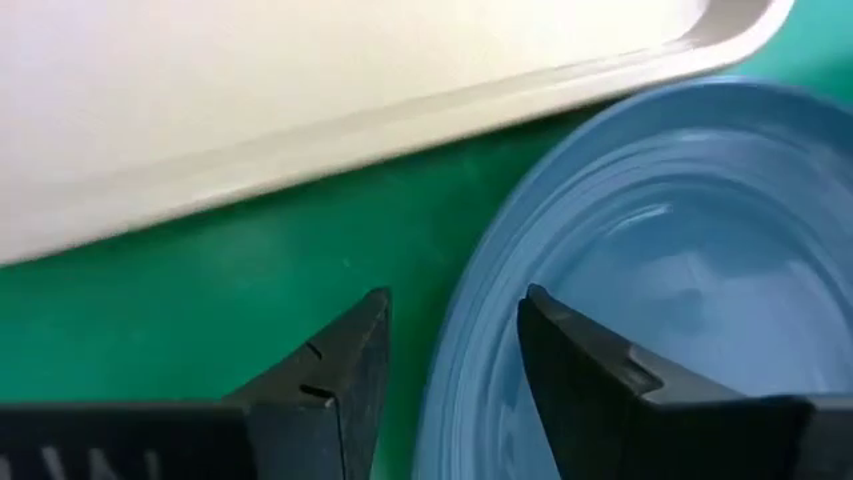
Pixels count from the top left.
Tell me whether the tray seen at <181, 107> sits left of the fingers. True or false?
True.
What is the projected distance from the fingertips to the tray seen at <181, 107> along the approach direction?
~47 mm.
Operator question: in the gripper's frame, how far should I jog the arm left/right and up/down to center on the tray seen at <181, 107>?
88 mm left and 47 mm up.
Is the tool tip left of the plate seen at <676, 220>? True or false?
True.
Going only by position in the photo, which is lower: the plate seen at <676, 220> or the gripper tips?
The gripper tips.
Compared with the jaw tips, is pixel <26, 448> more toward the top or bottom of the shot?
Bottom.
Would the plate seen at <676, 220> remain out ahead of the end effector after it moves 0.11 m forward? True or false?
False.
